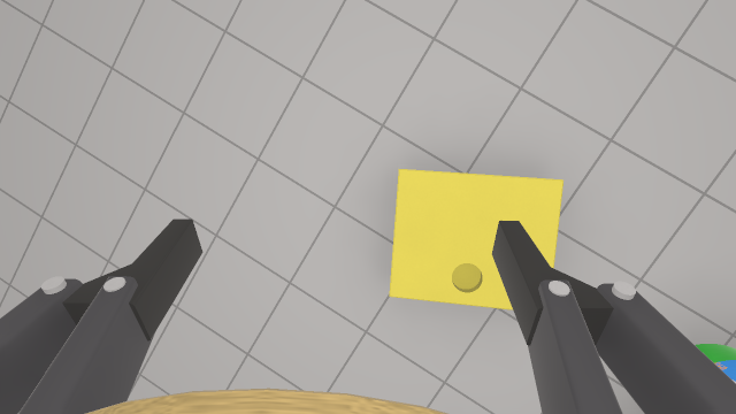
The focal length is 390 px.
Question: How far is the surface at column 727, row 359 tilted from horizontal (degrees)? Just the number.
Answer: 89

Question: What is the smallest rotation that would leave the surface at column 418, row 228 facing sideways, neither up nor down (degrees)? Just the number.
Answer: 90

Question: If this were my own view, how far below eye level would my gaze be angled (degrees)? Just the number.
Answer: 81

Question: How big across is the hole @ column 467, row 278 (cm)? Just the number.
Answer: 1.2

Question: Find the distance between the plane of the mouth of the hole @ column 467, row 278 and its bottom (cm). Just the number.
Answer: 0.5

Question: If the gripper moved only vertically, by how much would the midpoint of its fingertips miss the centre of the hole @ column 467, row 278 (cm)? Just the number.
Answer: 4.8

